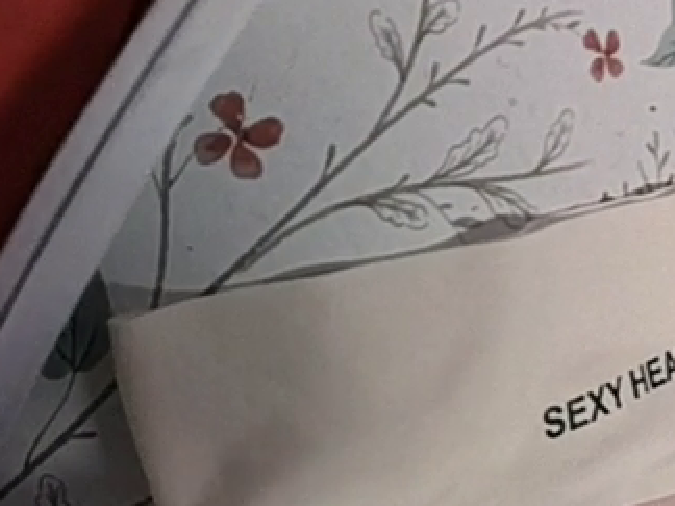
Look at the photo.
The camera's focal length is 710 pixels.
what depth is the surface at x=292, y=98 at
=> Close to 11.5 centimetres.
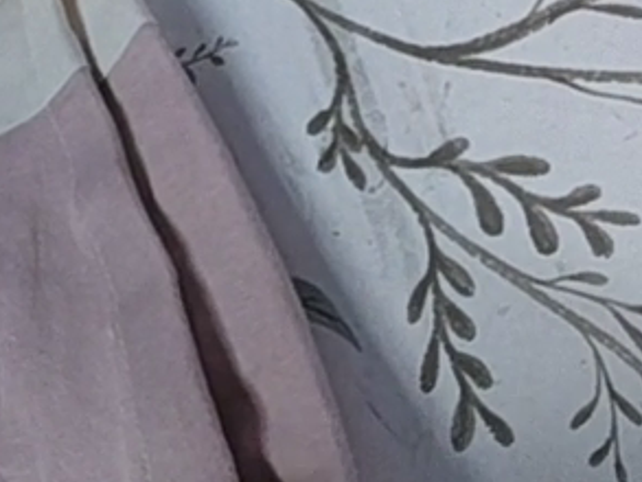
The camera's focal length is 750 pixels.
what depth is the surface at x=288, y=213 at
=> Close to 10.9 centimetres.
